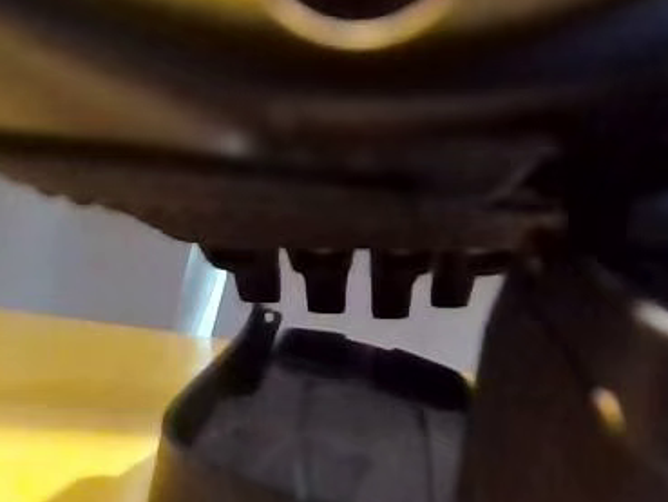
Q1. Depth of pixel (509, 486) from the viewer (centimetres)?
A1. 5.9 centimeters

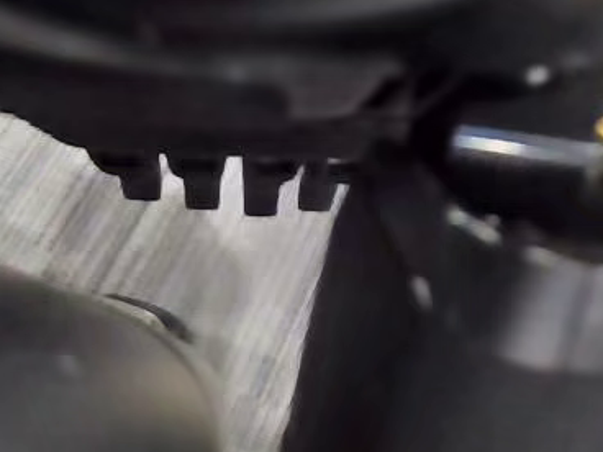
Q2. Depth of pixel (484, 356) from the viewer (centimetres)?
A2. 5.0 centimeters

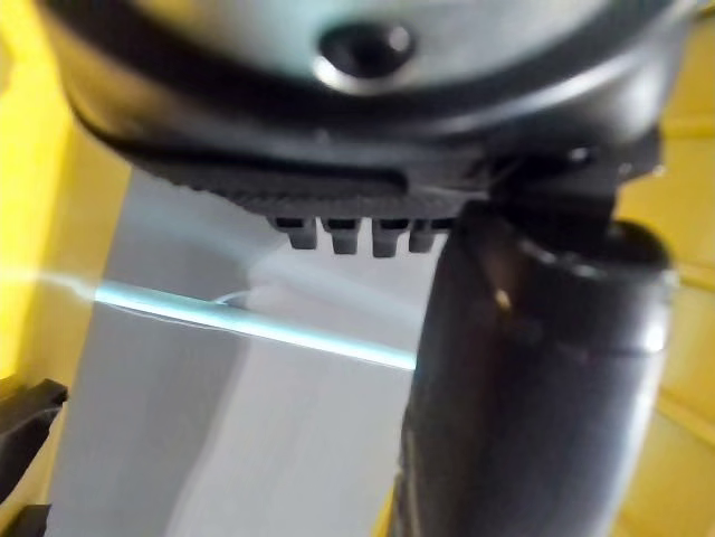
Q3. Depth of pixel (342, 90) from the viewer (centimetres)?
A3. 5.0 centimeters

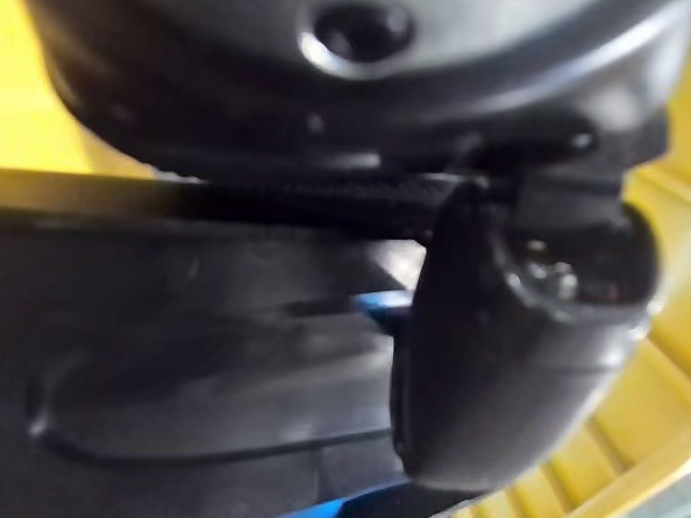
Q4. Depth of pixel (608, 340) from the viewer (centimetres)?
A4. 5.1 centimeters

